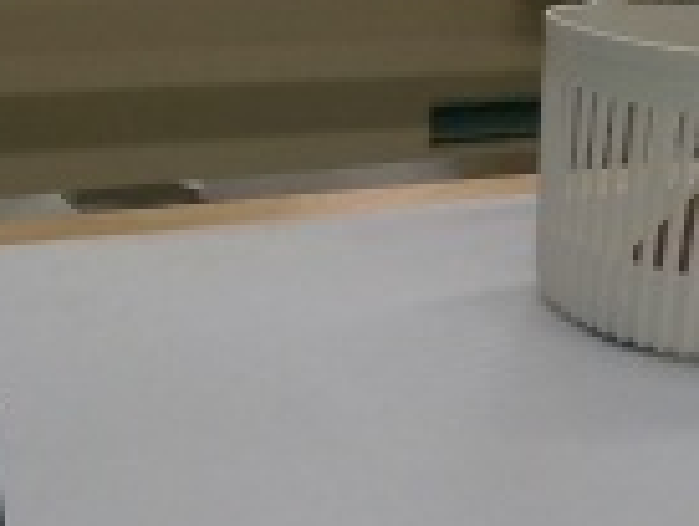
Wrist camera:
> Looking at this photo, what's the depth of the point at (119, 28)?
~58 inches
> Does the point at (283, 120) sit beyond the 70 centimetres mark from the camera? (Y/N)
Y
